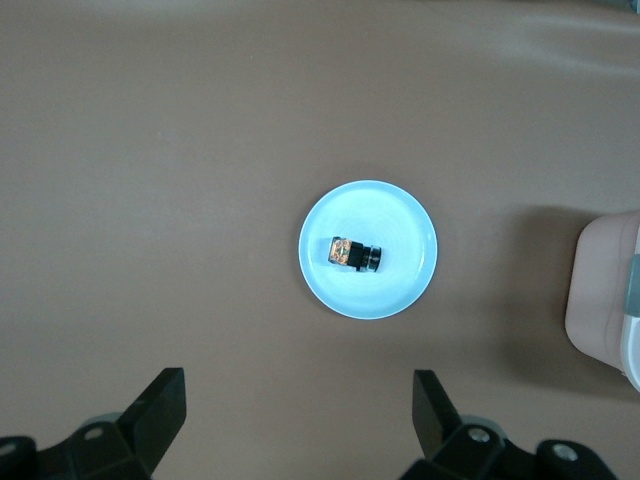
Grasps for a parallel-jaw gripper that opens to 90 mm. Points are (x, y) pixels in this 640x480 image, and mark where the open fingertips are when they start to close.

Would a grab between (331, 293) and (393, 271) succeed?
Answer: No

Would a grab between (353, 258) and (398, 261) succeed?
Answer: No

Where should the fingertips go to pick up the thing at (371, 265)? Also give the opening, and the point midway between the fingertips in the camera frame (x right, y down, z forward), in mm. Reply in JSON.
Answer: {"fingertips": [[348, 275], [358, 234]], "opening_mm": 56, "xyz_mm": [41, 15, 526]}

